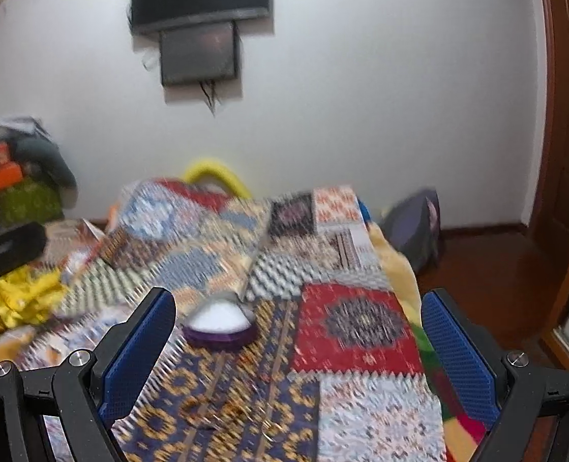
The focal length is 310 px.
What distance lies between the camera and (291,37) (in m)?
1.336

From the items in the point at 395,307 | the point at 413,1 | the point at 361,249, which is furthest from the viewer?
the point at 413,1

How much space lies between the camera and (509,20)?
1.207 meters

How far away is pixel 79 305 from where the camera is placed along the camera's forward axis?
0.505m

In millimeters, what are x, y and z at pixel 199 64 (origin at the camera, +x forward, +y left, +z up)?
(1321, 417, 791)

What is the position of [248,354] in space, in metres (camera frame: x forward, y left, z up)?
(0.374, 0.045, -0.156)

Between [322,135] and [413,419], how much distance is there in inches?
57.72

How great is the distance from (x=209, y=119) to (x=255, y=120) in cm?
23.9

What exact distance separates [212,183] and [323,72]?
813 mm

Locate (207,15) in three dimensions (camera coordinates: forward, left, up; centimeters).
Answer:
(121.7, 38.4, 102.3)

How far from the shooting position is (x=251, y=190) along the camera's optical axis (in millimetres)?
1671

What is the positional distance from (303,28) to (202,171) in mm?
905

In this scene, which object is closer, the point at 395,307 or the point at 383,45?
the point at 395,307

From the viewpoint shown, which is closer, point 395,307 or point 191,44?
point 395,307

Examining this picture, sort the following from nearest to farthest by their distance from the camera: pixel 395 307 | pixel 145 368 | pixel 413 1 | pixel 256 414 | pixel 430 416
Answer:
pixel 145 368, pixel 430 416, pixel 256 414, pixel 395 307, pixel 413 1

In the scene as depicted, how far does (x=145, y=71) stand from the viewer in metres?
1.383

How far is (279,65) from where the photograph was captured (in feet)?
4.579

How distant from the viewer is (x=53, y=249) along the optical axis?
3.265 feet

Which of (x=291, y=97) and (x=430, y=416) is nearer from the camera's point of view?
(x=430, y=416)

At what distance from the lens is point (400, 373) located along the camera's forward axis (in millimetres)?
319

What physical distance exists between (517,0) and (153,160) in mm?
2448

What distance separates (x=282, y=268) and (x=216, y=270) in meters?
0.116

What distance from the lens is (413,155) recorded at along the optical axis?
159.2 centimetres
